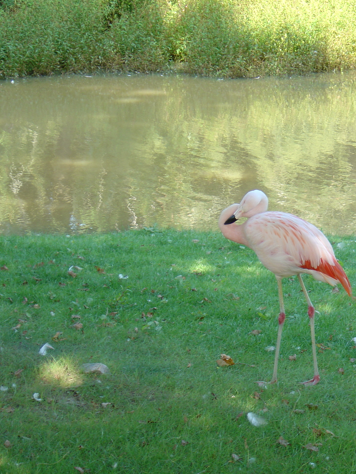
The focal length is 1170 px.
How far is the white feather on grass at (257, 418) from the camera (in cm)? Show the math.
Endpoints: (246, 414), (266, 423)
Real size ≈ 13.0 cm
Size in pixels = √((266 - 246)² + (423 - 414)²) = 22 px
Depth = focal length × real size / size in pixels = 1170 × 13.0 / 22 = 691.4 cm
